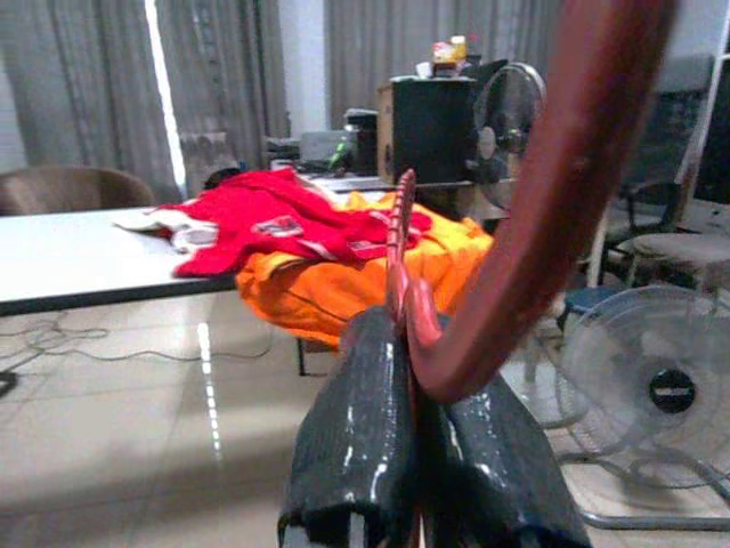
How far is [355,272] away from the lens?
0.71m

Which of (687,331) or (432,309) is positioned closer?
(432,309)

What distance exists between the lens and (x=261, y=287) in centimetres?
65.9

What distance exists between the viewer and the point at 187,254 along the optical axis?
2.606 ft

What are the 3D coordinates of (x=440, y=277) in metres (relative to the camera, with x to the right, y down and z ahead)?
(0.117, 0.007, 0.747)

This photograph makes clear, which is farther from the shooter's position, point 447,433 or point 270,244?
point 270,244

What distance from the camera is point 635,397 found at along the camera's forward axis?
111.2 cm

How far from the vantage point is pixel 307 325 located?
2.251 ft

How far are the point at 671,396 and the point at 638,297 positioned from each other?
0.24 m

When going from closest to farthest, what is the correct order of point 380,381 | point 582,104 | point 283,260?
point 582,104
point 380,381
point 283,260

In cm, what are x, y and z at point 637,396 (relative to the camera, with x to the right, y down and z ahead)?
(65.5, 29.9, 111.2)

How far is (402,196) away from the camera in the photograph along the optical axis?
132 mm

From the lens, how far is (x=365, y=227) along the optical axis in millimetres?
791

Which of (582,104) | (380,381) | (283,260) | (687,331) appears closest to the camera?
(582,104)

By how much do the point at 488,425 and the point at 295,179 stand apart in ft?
3.51

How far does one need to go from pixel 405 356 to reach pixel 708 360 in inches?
49.54

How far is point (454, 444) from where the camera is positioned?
0.06 m

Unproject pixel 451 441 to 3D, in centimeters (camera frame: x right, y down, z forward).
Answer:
(1.1, 2.2, 6.2)

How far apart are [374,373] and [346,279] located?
25.09 inches

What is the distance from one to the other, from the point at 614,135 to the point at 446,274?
0.71 m

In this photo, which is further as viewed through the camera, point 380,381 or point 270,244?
point 270,244

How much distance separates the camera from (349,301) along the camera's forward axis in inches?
27.76
